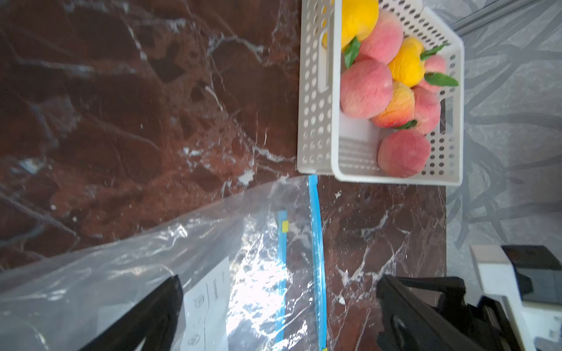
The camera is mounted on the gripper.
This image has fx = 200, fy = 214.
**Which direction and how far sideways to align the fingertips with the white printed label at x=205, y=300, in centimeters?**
Maybe 8.0cm left.

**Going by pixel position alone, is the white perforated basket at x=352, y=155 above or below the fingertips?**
In the image, the white perforated basket at x=352, y=155 is above the fingertips.

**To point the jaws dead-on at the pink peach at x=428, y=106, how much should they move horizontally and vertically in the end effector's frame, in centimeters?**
The gripper should go 25.4cm right and 3.3cm up.

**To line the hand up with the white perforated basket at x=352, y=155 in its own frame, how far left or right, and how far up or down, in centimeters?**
Shift 12.2cm right and 3.6cm down.

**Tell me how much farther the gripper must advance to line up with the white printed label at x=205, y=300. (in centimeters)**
About 6.9cm, forward only.

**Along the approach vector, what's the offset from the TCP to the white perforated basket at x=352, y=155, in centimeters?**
24.8cm from the fingertips.

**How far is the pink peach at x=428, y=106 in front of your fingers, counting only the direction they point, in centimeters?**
About 28.7cm along the axis.

